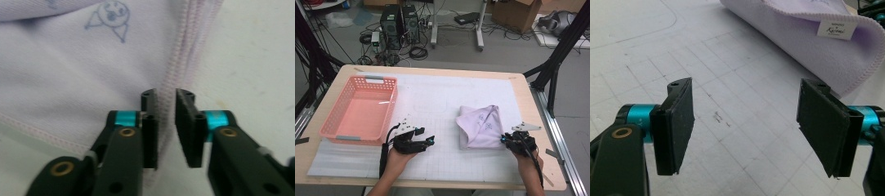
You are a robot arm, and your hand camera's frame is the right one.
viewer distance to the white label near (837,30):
18.2 cm
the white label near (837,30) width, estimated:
1.6 cm
